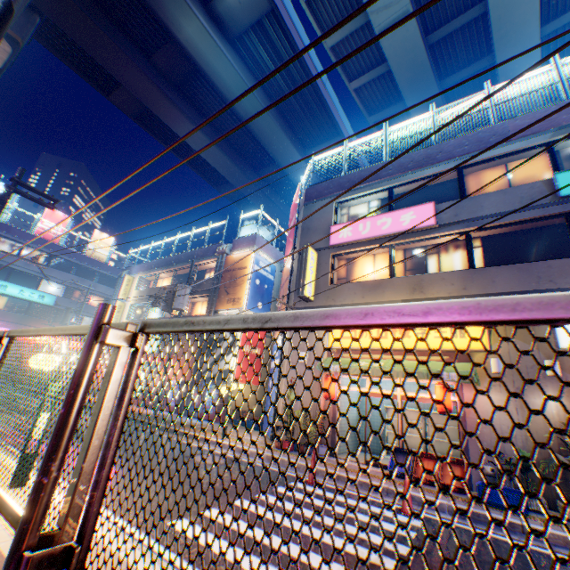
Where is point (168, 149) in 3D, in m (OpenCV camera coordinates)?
(-1.33, -1.56, 3.26)

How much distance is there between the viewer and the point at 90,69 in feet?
80.8

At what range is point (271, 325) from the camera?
1104 mm

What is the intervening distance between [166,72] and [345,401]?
2812cm

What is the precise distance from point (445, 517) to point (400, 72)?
78.2 feet

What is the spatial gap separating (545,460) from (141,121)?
122 feet

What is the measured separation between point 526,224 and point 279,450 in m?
11.9

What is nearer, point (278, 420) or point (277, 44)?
point (278, 420)

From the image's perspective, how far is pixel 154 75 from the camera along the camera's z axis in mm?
23312

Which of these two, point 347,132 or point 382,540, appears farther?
point 347,132

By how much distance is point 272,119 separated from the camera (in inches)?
990

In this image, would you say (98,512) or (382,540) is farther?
(98,512)

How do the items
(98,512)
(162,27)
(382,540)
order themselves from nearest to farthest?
(382,540)
(98,512)
(162,27)

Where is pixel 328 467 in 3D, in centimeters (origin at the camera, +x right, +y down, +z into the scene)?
(134, 565, 884)

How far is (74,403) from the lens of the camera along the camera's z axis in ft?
4.45

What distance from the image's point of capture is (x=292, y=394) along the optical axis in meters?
11.8

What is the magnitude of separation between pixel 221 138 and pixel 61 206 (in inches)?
3826

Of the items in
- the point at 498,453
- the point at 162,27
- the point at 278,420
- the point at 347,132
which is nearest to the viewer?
the point at 498,453

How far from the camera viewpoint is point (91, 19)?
19562 mm

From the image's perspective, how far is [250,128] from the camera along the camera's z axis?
26266mm

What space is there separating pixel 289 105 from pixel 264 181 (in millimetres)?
10001

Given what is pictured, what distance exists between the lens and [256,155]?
1232 inches

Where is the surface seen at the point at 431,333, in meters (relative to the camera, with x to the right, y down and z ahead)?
(5.16, 1.71, 10.05)
